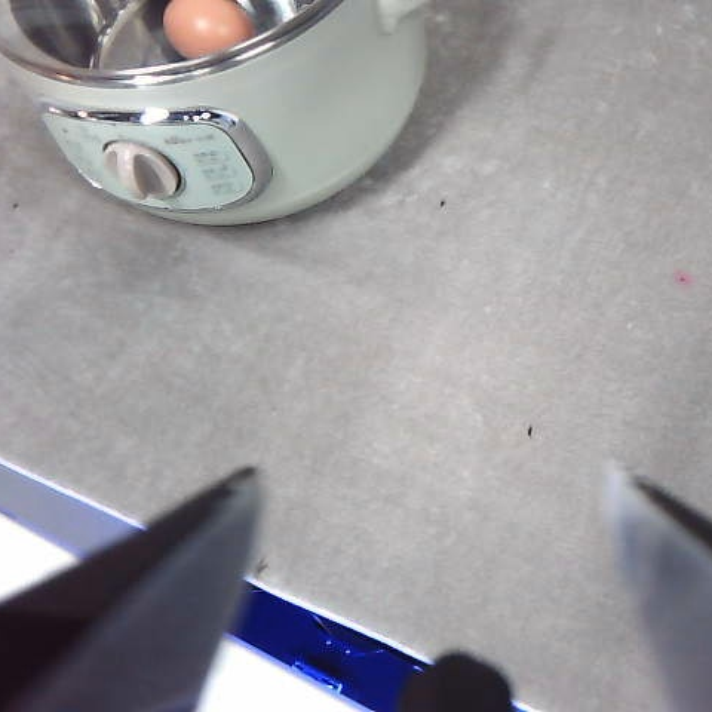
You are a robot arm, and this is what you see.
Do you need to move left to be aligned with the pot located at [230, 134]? yes
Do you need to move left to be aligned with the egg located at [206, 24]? yes
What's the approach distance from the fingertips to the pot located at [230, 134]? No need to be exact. about 26 cm
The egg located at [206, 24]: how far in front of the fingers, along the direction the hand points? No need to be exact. about 36 cm
